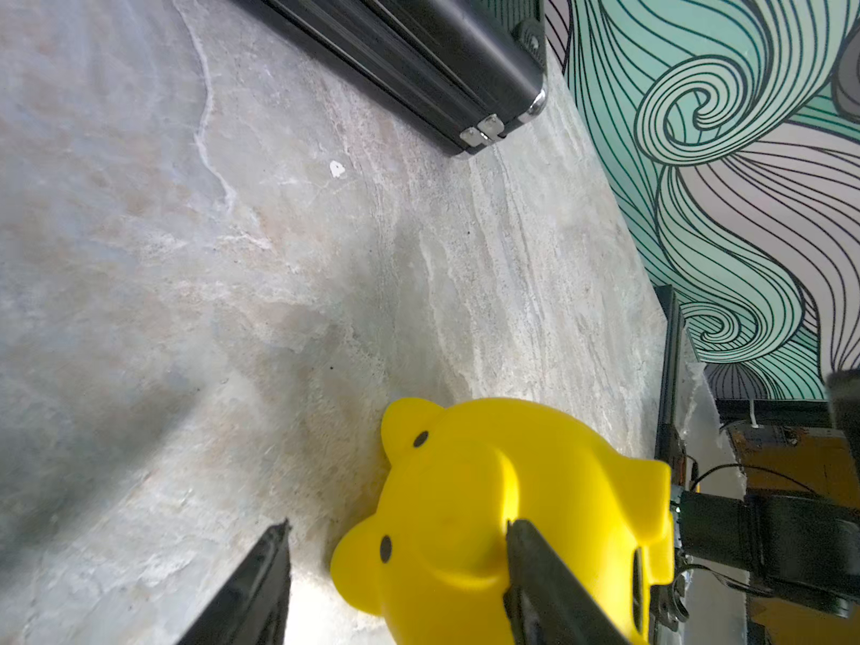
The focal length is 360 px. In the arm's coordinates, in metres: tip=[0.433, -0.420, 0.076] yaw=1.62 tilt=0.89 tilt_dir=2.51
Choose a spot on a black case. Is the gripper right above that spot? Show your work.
Black case: pixel (453, 57)
Spot straight below the gripper: (293, 487)
Offset right in the image: about 0.047 m
Offset up in the image: about 0.179 m
Image right, in the arm's axes = (cos(yaw), sin(yaw)) = (cos(1.62), sin(1.62)) = (-0.049, 0.999)
Image up, in the arm's axes = (-sin(yaw), cos(yaw)) = (-0.999, -0.049)
Move = offset right * image right + offset up * image up = 0.047 * (-0.049, 0.999) + 0.179 * (-0.999, -0.049) = (-0.181, 0.038) m
Target = tip + move = (0.433, -0.420) + (-0.181, 0.038) = (0.252, -0.382) m
Length of the move = sqrt((-0.181)^2 + 0.038^2) = 0.185 m
Lined up (within 0.02 m)? 0.185 >= 0.02, so no
